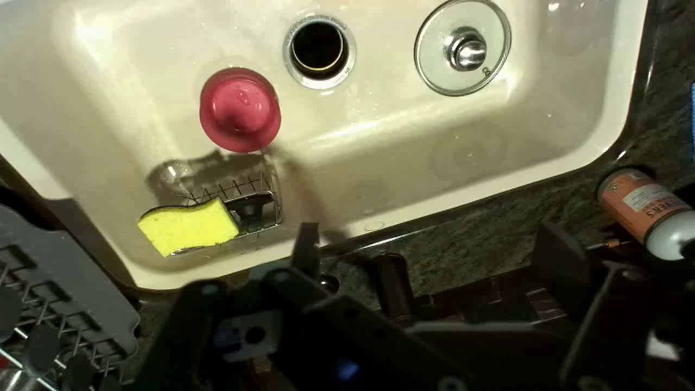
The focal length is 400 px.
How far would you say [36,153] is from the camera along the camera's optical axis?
18.02 inches

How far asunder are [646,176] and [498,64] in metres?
0.269

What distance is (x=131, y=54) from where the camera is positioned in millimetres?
566

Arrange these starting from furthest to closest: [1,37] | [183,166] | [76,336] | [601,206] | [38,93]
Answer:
1. [183,166]
2. [601,206]
3. [76,336]
4. [38,93]
5. [1,37]

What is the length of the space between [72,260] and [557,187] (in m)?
0.624

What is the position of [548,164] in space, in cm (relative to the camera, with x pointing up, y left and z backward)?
(4.6, -28.1, -56.6)

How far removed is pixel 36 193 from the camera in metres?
0.461

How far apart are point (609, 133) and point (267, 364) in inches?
23.25

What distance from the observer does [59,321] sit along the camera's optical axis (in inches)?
20.18

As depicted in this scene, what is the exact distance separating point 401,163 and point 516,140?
0.181m

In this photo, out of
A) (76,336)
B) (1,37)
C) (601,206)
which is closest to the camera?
(1,37)

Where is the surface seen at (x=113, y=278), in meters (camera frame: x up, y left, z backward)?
(-0.111, 0.323, -0.542)

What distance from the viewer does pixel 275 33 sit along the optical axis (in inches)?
23.30

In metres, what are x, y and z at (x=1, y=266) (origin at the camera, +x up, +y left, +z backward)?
(-0.079, 0.396, -0.454)

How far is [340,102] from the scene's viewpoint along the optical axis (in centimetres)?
66.6

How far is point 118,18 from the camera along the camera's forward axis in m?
0.540

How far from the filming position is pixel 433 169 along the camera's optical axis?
0.626m

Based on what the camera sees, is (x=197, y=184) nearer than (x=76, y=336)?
No

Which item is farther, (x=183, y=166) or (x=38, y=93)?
(x=183, y=166)

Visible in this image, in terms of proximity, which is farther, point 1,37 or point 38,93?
point 38,93

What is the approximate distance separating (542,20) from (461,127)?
194mm

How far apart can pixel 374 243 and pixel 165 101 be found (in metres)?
0.384

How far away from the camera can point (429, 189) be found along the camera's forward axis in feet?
1.942
